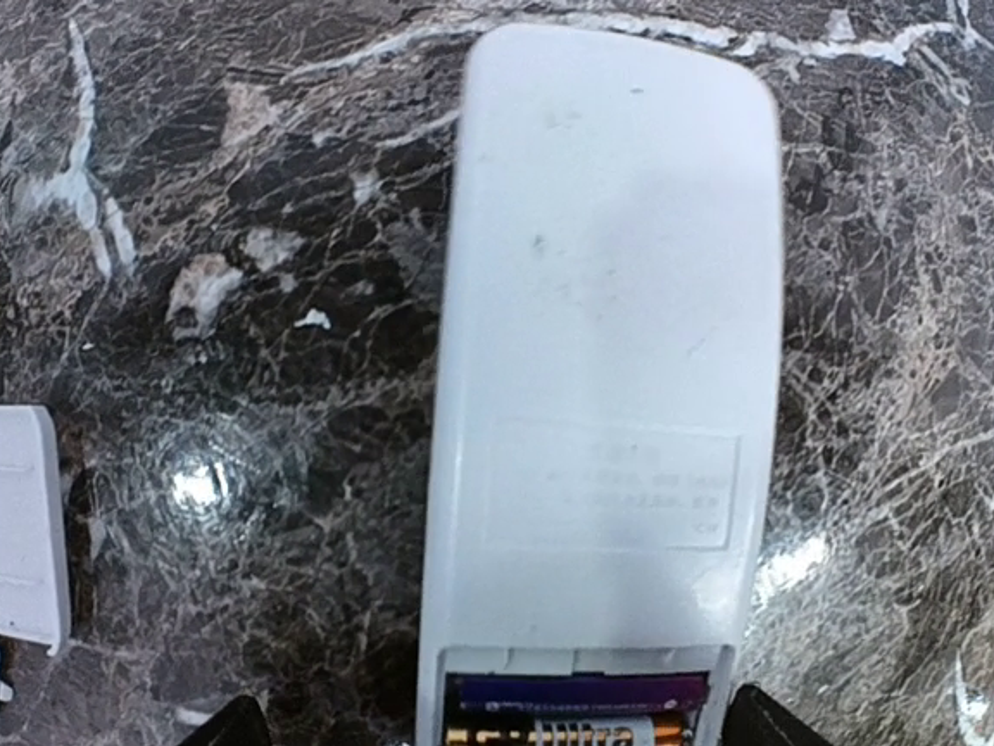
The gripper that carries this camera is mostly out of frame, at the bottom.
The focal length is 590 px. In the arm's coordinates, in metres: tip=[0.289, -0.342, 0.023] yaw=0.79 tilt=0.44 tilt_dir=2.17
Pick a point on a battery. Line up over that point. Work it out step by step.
Battery: pixel (482, 743)
Spot straight below the gripper: (498, 730)
Offset right in the picture ≈ -0.003 m
Offset up in the picture ≈ 0.001 m
Picture right, in the arm's axes = (cos(yaw), sin(yaw)) = (cos(0.79), sin(0.79)) = (0.704, 0.710)
Picture up, in the arm's axes = (-sin(yaw), cos(yaw)) = (-0.710, 0.704)
Move = offset right × picture right + offset up × picture up = -0.003 × (0.704, 0.710) + 0.001 × (-0.710, 0.704) = (-0.003, -0.001) m
Goal = tip + move = (0.289, -0.342) + (-0.003, -0.001) = (0.286, -0.343) m
Length of the move = √((-0.003)² + (-0.001)²) = 0.003 m
Lined up to begin with (within 0.02 m)? 0.003 < 0.02, so yes
